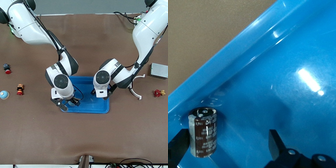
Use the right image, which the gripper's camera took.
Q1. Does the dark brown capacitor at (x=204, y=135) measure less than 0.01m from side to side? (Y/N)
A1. N

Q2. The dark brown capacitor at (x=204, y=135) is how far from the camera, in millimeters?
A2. 137mm

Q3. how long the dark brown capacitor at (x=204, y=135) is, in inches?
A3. 2.1in

